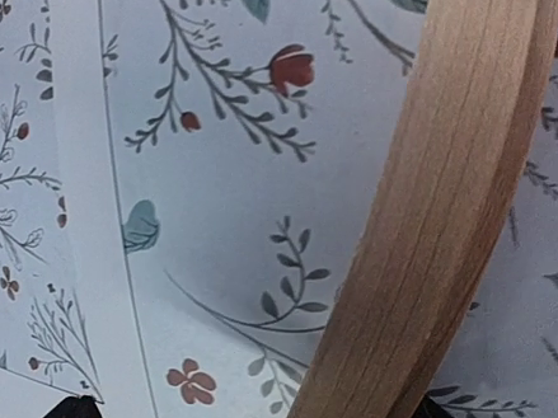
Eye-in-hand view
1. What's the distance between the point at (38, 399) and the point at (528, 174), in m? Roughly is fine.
0.20 m.
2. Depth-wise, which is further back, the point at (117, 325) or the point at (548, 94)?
The point at (117, 325).
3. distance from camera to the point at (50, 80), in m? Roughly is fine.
0.13 m.
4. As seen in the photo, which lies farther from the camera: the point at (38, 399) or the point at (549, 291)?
The point at (38, 399).
